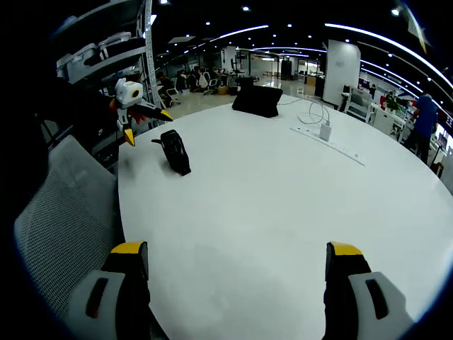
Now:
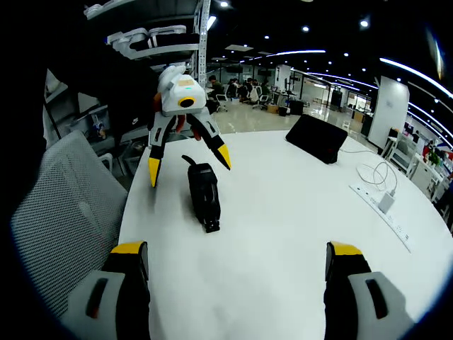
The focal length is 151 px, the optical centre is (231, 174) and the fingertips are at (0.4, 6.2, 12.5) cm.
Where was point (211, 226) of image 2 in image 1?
[184, 170]
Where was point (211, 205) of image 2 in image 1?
[181, 155]
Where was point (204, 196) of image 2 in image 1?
[174, 147]
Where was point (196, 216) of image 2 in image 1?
[172, 168]
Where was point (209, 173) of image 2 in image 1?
[174, 133]
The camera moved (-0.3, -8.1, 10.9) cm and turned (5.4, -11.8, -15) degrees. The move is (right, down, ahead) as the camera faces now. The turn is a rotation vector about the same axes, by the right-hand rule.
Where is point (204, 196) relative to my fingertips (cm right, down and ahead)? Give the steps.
Match in image 1: (174, 147)
Lens distortion: too large to triangulate
Depth ≈ 22.4 cm
Right of the camera ≈ -4.2 cm
Down from the camera ≈ 3.4 cm
From the fingertips = (right, down, depth) - fingertips = (-4.2, 3.4, 22.4) - (0.4, 6.2, 12.5) = (-4.6, -2.8, 9.9) cm
Between the fingers? no
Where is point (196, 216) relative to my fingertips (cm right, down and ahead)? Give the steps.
Match in image 1: (172, 168)
Lens distortion: too large to triangulate
Depth ≈ 24.8 cm
Right of the camera ≈ -6.1 cm
Down from the camera ≈ 7.3 cm
From the fingertips = (right, down, depth) - fingertips = (-6.1, 7.3, 24.8) - (0.4, 6.2, 12.5) = (-6.5, 1.1, 12.3) cm
Between the fingers? no
